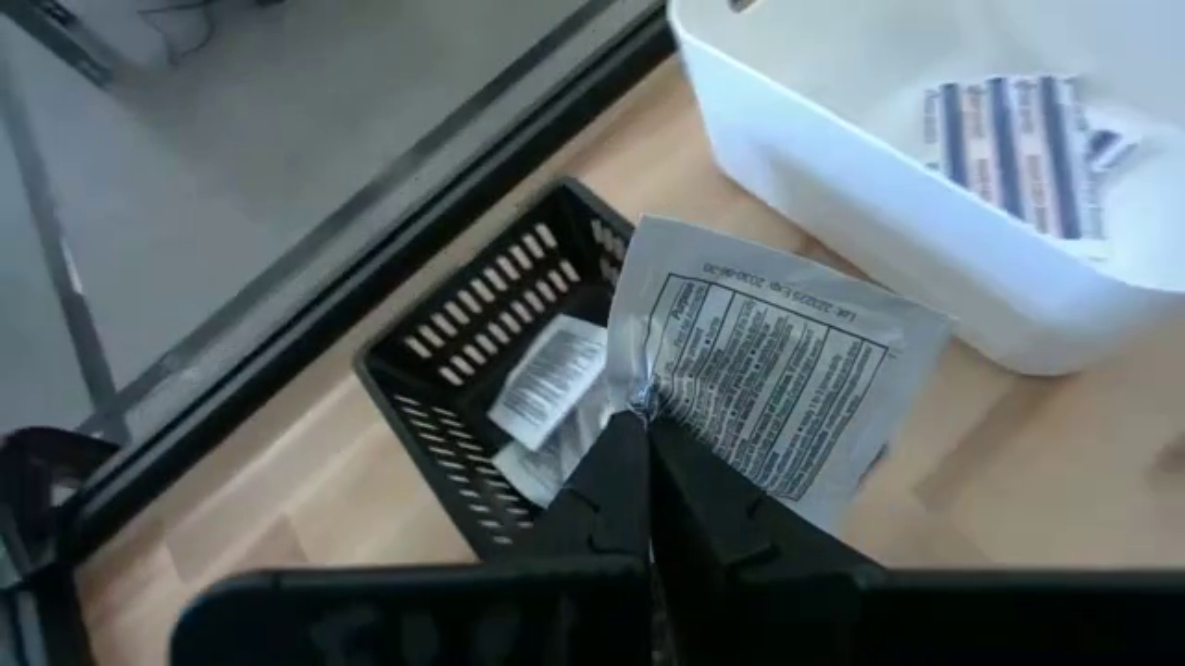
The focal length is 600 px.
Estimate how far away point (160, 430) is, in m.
0.283
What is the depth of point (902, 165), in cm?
17.2
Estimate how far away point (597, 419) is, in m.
0.220
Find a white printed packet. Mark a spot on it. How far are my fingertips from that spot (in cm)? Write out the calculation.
Where the fingertips would meet: at (653, 443), depth ≈ 11.0 cm
White printed packet: at (767, 350), depth ≈ 10.3 cm
Ahead = object depth − fingertip depth = 10.3 − 11.0 = -0.7 cm
Right of the fingertips ≈ 1.9 cm
Down from the fingertips ≈ -1.7 cm
Total distance = √(ahead² + right² + down²) = √((-0.7)² + 1.9² + (-1.7)²) = 2.6 cm
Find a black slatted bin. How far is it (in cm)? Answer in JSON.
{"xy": [437, 361], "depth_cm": 24.6}
